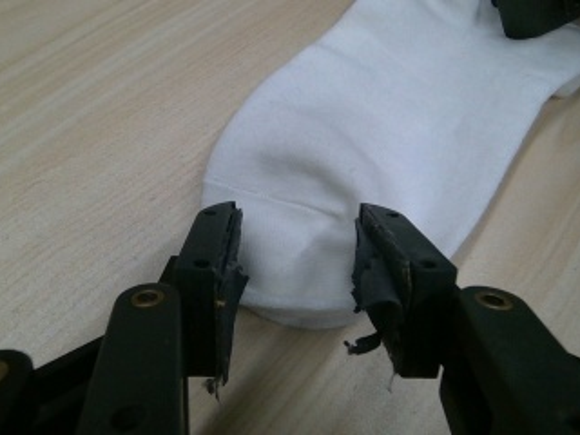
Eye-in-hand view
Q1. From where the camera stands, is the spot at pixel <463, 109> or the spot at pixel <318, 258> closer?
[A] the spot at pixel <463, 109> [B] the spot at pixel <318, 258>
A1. B

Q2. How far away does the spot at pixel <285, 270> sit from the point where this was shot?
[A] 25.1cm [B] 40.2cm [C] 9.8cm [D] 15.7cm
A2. C

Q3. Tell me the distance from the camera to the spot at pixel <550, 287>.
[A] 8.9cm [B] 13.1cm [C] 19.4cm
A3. B

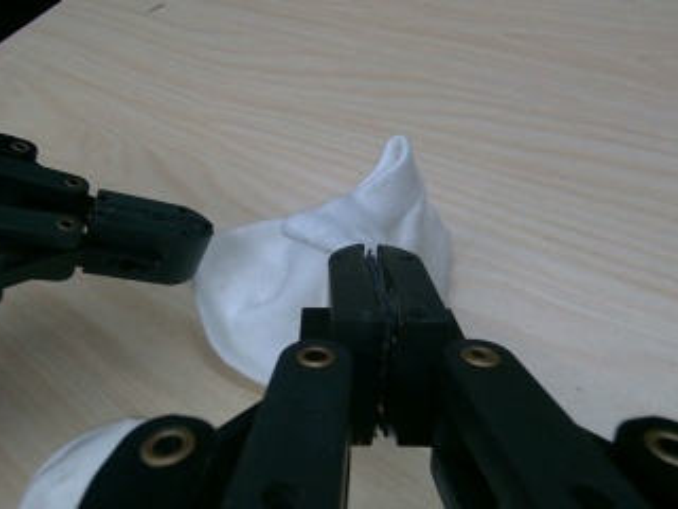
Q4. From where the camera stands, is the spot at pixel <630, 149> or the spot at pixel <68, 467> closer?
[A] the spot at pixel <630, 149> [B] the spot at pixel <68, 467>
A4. B

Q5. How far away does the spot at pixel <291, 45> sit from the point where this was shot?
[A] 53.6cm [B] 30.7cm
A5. B

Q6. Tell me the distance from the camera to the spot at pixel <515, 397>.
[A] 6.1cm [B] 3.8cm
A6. A

